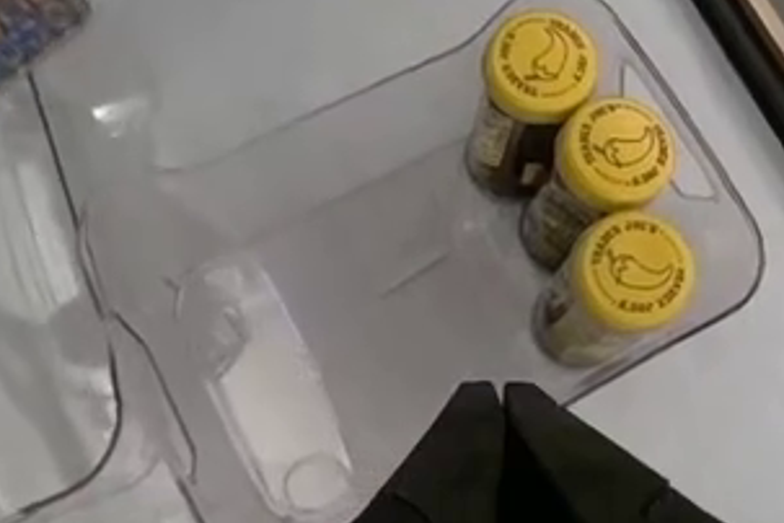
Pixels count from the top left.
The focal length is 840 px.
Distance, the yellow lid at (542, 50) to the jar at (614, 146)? My estimate is 5.4 centimeters.
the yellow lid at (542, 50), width roughly 4.8 centimeters
